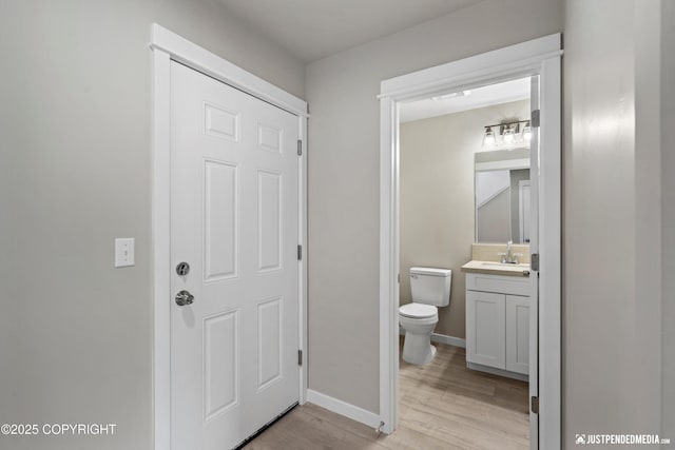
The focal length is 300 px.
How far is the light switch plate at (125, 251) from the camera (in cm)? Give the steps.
Endpoints: (124, 237), (124, 267)
Actual span ≈ 12.3 cm
Span in the image = 267 - 237 = 30 px
Distance = focal length × actual span / span in the image = 300 × 12.3 / 30 = 123.0 cm
